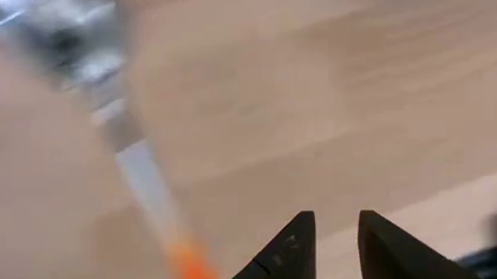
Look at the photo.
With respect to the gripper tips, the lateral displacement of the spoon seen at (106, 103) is 3.4 in to the left.
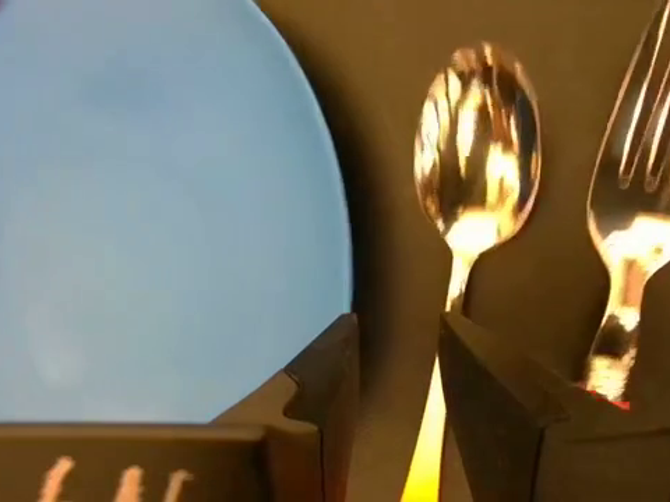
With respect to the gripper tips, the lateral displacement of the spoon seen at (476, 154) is 1.1 in to the right.
